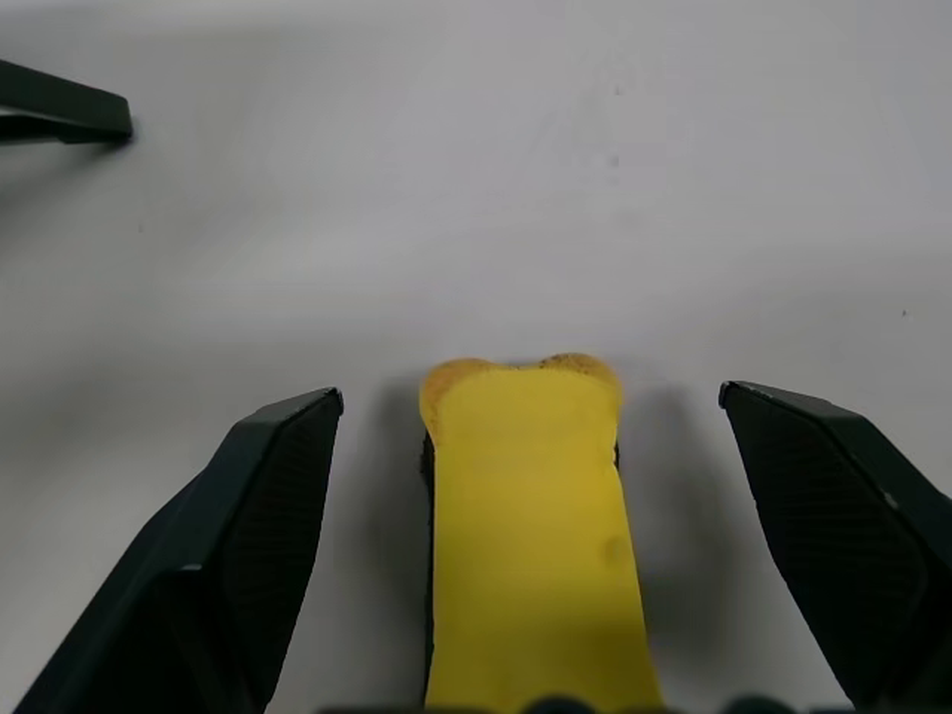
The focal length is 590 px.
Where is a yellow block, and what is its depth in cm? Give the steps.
Position in the image: (537, 598)
Opposite edges: (435, 535), (628, 532)
Size in pixels = sqrt((628 - 435)^2 + (535 - 532)^2) = 193 px
Physical size ≈ 3.0 cm
Distance = focal length * physical size / size in pixels = 590 * 3.0 / 193 = 9.2 cm
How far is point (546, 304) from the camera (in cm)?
13.2
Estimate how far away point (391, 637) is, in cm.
9.8
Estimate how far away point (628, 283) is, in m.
0.13
